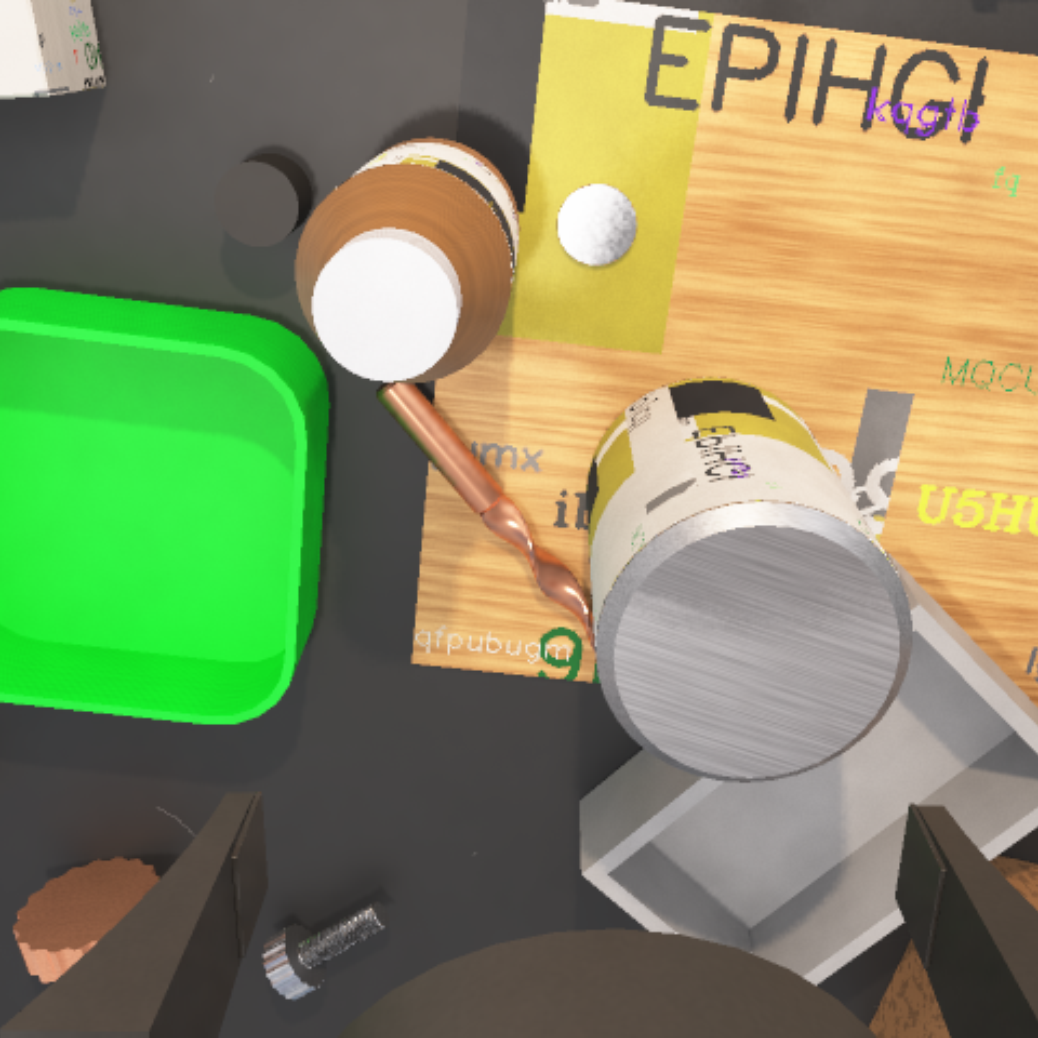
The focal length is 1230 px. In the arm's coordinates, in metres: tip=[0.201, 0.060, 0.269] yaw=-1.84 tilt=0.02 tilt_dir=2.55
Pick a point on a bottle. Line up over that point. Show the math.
Bottle: at (411, 262)
Going straight down, the gripper lands at: (569, 377)
Offset right in the image ≈ -0.035 m
Offset up in the image ≈ 0.054 m
Image right, in the arm's axes = (cos(yaw), sin(yaw)) = (cos(-1.84), sin(-1.84)) = (-0.266, -0.964)
Image up, in the arm's axes = (-sin(yaw), cos(yaw)) = (0.964, -0.266)
Move = offset right * image right + offset up * image up = -0.035 * (-0.266, -0.964) + 0.054 * (0.964, -0.266) = (0.061, 0.019) m
Goal = tip + move = (0.201, 0.060) + (0.061, 0.019) = (0.262, 0.079) m
Distance to move = sqrt(0.061^2 + 0.019^2) = 0.064 m
Lined up before the move (within 0.02 m)? 0.064 >= 0.02, so no
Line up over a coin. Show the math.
Coin: at (597, 223)
Going straight down, the gripper lands at: (569, 377)
Offset right in the image ≈ 0.007 m
Offset up in the image ≈ 0.047 m
Image right, in the arm's axes = (cos(yaw), sin(yaw)) = (cos(-1.84), sin(-1.84)) = (-0.266, -0.964)
Image up, in the arm's axes = (-sin(yaw), cos(yaw)) = (0.964, -0.266)
Move = offset right * image right + offset up * image up = 0.007 * (-0.266, -0.964) + 0.047 * (0.964, -0.266) = (0.043, -0.019) m
Goal = tip + move = (0.201, 0.060) + (0.043, -0.019) = (0.244, 0.041) m
Distance to move = sqrt(0.043^2 + (-0.019)^2) = 0.047 m
Lined up before the move (within 0.02 m)? 0.047 >= 0.02, so no
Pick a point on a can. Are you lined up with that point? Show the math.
Can: at (736, 587)
Going straight down, the gripper lands at: (569, 377)
Offset right in the image ≈ 0.037 m
Offset up in the image ≈ -0.016 m
Image right, in the arm's axes = (cos(yaw), sin(yaw)) = (cos(-1.84), sin(-1.84)) = (-0.266, -0.964)
Image up, in the arm's axes = (-sin(yaw), cos(yaw)) = (0.964, -0.266)
Move = offset right * image right + offset up * image up = 0.037 * (-0.266, -0.964) + (-0.016) * (0.964, -0.266) = (-0.025, -0.031) m
Goal = tip + move = (0.201, 0.060) + (-0.025, -0.031) = (0.176, 0.029) m
Distance to move = sqrt((-0.025)^2 + (-0.031)^2) = 0.040 m
Lined up (within 0.02 m)? 0.040 >= 0.02, so no
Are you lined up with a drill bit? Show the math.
Drill bit: at (483, 494)
Going straight down, the gripper lands at: (569, 377)
Offset right in the image ≈ -0.025 m
Offset up in the image ≈ -0.034 m
Image right, in the arm's axes = (cos(yaw), sin(yaw)) = (cos(-1.84), sin(-1.84)) = (-0.266, -0.964)
Image up, in the arm's axes = (-sin(yaw), cos(yaw)) = (0.964, -0.266)
Move = offset right * image right + offset up * image up = -0.025 * (-0.266, -0.964) + (-0.034) * (0.964, -0.266) = (-0.026, 0.033) m
Goal = tip + move = (0.201, 0.060) + (-0.026, 0.033) = (0.175, 0.093) m
Distance to move = sqrt((-0.026)^2 + 0.033^2) = 0.042 m
Lined up (within 0.02 m)? 0.042 >= 0.02, so no
